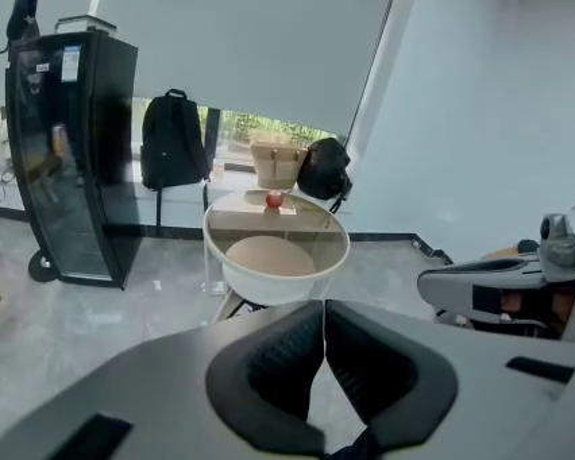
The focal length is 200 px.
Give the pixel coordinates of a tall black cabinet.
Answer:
(68, 155)

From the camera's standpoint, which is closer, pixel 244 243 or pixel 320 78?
pixel 244 243

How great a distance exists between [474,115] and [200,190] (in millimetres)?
2264

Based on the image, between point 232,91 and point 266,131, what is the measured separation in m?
0.347

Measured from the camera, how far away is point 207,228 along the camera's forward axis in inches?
30.16

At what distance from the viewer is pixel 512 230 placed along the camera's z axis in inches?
41.53

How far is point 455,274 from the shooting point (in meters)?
0.113

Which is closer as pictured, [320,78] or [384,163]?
[320,78]

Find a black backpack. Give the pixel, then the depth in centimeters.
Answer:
(173, 142), 98.3 centimeters

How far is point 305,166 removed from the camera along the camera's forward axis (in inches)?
49.46

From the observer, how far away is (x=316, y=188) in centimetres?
127.4

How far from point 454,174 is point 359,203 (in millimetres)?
1054

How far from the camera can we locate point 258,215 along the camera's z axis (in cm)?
92.7

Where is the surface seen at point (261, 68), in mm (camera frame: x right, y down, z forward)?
(-188, -931, 984)

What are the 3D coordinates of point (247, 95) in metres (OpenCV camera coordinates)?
(-0.264, -0.792, 1.070)

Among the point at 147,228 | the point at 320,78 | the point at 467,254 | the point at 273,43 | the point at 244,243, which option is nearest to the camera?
the point at 244,243

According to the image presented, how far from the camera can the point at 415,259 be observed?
1.687 meters

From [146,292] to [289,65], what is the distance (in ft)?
4.880

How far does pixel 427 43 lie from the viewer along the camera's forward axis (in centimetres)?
79.7
